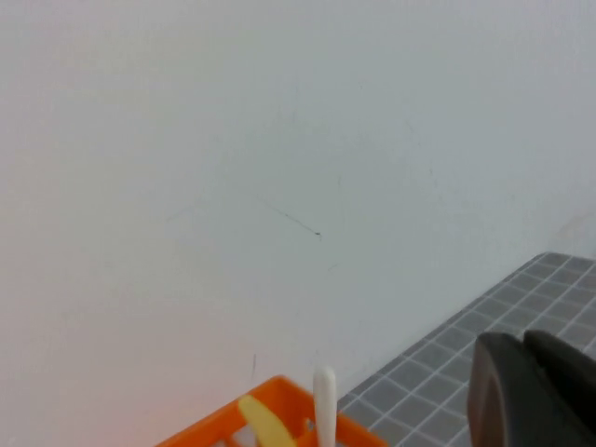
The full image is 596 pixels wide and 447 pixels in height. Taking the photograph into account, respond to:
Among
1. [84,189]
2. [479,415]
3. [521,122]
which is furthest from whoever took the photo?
[521,122]

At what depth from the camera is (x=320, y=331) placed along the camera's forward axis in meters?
0.615

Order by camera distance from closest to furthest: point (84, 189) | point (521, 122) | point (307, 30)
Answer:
point (84, 189) < point (307, 30) < point (521, 122)

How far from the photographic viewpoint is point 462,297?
0.779 meters

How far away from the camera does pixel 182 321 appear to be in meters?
0.505

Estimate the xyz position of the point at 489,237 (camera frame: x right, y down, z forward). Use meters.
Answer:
(0.271, 0.010, 0.787)

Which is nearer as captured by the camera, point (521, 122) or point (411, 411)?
point (411, 411)

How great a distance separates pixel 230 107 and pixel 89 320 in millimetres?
213

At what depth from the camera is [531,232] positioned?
85.2 cm

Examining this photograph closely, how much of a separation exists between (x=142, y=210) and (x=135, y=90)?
9.5cm

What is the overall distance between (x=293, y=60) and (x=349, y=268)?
0.768ft

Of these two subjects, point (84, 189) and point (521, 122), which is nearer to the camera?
point (84, 189)

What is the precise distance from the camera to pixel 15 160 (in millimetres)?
397

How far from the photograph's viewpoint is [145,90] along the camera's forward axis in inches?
17.30

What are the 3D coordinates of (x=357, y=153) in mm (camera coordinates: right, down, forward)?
(67, -83, 598)

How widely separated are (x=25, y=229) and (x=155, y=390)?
0.185 meters

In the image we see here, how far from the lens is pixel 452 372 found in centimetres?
69.5

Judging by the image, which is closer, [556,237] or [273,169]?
[273,169]

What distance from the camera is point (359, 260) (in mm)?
634

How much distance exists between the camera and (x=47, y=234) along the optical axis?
1.383 feet

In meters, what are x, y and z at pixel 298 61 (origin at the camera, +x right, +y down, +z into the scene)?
(0.004, -0.158, 0.526)

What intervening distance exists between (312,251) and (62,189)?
0.258 m

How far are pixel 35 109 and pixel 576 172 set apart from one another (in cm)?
81.4
